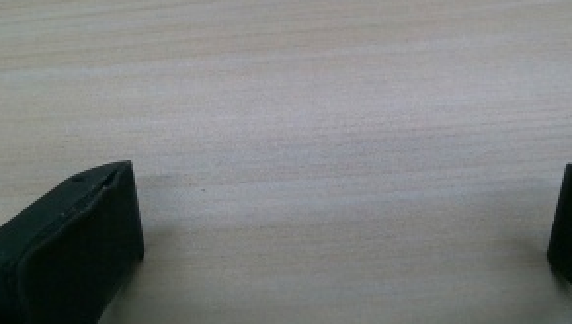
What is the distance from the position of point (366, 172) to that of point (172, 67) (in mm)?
64

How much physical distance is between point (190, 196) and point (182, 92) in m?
0.032

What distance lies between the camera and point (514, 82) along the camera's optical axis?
0.116 meters

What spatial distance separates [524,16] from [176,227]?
0.118 meters

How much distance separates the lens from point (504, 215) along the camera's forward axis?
0.331 feet

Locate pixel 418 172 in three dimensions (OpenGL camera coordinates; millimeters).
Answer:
(34, -3, -107)

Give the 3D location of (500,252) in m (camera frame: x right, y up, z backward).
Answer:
(0.051, -0.021, -0.097)

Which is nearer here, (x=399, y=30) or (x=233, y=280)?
(x=233, y=280)

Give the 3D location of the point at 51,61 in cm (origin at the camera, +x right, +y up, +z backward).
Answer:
(-6.9, 3.0, -12.9)

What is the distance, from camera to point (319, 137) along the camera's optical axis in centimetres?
11.3

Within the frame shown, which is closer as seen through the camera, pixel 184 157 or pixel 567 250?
pixel 567 250

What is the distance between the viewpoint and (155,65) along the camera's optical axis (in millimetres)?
126

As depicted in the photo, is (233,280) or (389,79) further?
(389,79)

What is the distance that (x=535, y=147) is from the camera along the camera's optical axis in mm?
107

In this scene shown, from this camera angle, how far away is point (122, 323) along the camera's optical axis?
0.085 metres

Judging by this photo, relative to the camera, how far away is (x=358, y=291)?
96 mm

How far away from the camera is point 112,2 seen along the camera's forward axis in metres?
0.138

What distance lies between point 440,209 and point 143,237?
7.2 centimetres

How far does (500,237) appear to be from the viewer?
99 millimetres

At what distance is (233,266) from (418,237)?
44 millimetres

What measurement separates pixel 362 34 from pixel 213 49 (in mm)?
45
